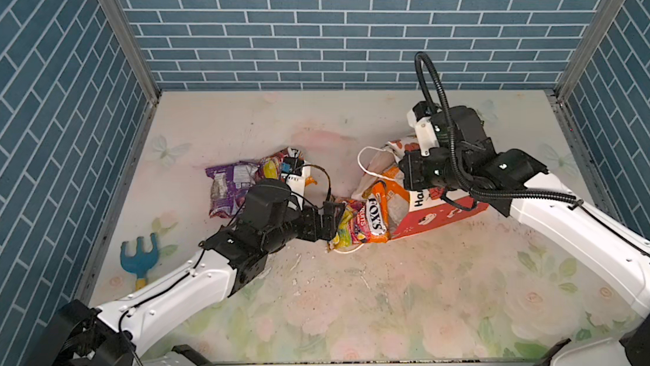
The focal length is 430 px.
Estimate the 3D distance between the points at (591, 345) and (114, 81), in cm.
112.4
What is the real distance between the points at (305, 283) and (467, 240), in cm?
36.8
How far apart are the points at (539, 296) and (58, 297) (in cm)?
97.4
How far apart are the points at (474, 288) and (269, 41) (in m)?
0.780
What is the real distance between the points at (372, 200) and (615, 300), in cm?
53.3
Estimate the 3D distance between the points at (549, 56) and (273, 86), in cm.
78.8
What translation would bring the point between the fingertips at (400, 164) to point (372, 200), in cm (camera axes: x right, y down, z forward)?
-4.7, 8.8, 11.8
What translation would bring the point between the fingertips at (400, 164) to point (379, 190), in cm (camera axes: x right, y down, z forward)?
-2.9, 6.9, 14.3
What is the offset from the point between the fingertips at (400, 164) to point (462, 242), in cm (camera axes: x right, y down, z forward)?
15.3, 18.2, 12.7
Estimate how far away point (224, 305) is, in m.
0.862
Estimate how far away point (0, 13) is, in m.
0.725
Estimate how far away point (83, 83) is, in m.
0.961
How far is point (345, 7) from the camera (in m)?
1.072
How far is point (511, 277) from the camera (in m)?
0.902
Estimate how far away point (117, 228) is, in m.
0.976
